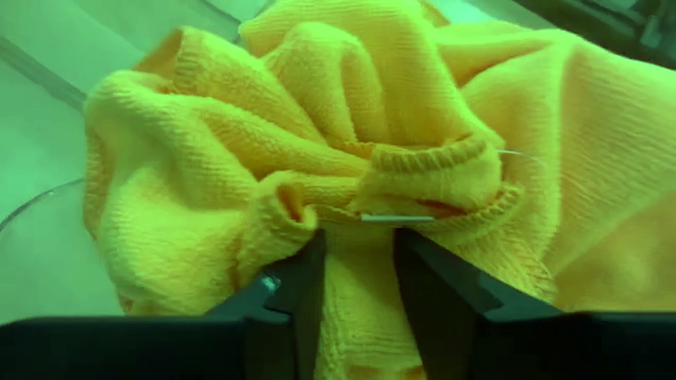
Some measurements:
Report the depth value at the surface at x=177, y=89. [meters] 0.098
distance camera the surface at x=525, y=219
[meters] 0.100
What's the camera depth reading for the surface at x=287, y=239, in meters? 0.082
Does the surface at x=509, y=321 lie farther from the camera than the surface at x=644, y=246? No
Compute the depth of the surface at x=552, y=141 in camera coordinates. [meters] 0.103
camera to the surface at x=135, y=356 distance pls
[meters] 0.034
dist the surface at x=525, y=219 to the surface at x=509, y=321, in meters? 0.054
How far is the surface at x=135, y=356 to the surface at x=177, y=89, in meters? 0.082
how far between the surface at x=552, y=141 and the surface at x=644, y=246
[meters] 0.047
